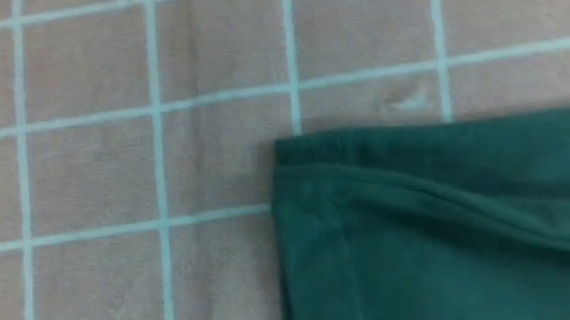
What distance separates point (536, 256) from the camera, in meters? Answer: Approximately 0.239 m.
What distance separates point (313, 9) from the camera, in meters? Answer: Approximately 0.269 m.
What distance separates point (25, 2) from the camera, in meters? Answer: Approximately 0.291 m.
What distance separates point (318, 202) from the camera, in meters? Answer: Approximately 0.254 m.
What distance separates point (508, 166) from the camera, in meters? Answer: Approximately 0.246 m.
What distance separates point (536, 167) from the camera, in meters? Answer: Approximately 0.244 m.
